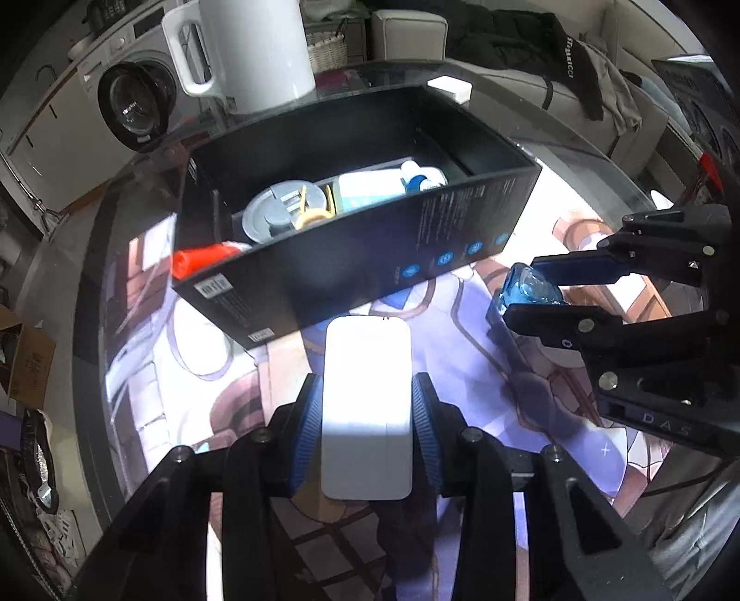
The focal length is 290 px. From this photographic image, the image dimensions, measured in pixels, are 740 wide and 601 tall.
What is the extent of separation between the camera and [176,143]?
0.314m

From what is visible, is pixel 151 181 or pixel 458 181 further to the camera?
pixel 151 181

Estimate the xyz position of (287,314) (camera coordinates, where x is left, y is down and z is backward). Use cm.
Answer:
(4.0, 0.3, -13.6)

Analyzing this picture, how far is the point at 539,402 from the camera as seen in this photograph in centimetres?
12.9

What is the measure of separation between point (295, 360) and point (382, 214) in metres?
0.090

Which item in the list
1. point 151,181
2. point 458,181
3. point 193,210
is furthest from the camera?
point 151,181

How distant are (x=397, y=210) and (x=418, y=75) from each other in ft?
1.441

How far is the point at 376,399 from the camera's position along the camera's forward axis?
119 millimetres

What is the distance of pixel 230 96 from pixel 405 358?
1.383 feet

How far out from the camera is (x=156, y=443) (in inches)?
4.93

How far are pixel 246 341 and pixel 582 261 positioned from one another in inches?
7.12

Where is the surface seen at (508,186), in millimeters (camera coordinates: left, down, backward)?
(-67, -58, -115)

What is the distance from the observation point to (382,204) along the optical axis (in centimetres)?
9.8

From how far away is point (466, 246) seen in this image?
0.149 metres

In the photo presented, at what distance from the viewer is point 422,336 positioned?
15.1 centimetres

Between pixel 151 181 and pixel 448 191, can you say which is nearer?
pixel 448 191

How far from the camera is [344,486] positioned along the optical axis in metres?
0.105

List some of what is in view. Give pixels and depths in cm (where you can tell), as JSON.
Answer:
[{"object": "white kettle", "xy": [249, 50]}, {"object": "grey tin", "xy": [282, 213], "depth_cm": 17.2}, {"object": "blue bottle", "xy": [526, 286], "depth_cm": 13.0}, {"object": "white rectangular block", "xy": [367, 407], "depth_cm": 11.7}, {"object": "black open box", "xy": [361, 259], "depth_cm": 12.3}]
